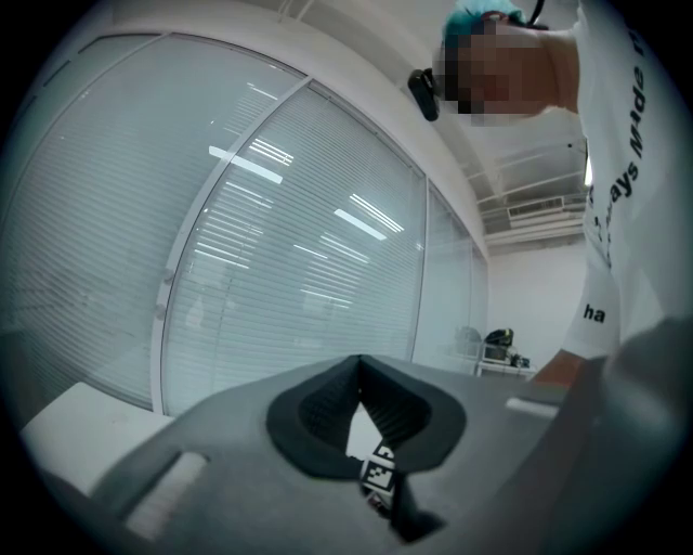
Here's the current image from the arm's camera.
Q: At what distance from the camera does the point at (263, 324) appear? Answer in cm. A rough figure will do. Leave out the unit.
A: 52
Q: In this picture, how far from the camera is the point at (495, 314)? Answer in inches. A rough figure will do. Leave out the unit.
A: 94
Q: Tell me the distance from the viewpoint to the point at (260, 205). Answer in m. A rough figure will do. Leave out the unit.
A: 0.53
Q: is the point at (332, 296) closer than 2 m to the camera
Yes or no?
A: yes
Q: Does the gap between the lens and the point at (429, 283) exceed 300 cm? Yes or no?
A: no
